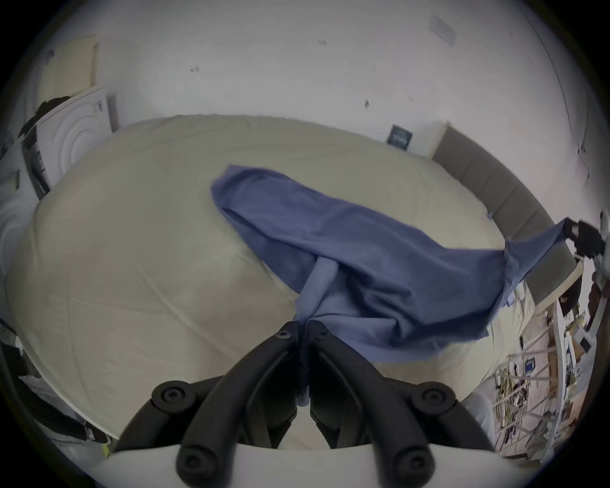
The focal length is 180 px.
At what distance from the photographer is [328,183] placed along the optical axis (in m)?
0.407

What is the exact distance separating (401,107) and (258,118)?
870 millimetres

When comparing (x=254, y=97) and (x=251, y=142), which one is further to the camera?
(x=254, y=97)

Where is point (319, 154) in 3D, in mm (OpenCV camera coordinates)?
(44, -276, 510)

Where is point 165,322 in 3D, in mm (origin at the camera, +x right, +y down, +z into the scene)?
(-167, 94, 160)

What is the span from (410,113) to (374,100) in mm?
272

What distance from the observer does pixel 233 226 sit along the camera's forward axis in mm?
257

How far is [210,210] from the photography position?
0.281m

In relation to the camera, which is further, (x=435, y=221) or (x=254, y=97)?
(x=254, y=97)

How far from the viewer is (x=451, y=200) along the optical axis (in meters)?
0.588

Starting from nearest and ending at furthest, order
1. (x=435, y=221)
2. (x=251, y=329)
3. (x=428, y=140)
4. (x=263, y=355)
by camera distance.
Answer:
(x=263, y=355), (x=251, y=329), (x=435, y=221), (x=428, y=140)

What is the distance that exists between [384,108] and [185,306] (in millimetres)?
1275

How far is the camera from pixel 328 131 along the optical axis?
0.748 metres

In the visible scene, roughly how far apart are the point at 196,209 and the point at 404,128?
1.276 meters

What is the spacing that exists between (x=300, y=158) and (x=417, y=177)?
0.499 m

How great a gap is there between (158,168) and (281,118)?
2.477ft

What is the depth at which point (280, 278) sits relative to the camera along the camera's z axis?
0.217 m

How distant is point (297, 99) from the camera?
2.582 feet

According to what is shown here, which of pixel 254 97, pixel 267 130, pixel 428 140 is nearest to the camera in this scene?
pixel 267 130

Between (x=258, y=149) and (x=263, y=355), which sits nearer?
(x=263, y=355)

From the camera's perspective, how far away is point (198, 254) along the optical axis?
22.6 cm

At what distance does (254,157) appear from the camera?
42.2 centimetres

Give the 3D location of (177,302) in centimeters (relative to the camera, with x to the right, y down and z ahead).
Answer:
(-15.7, 7.1, 17.9)
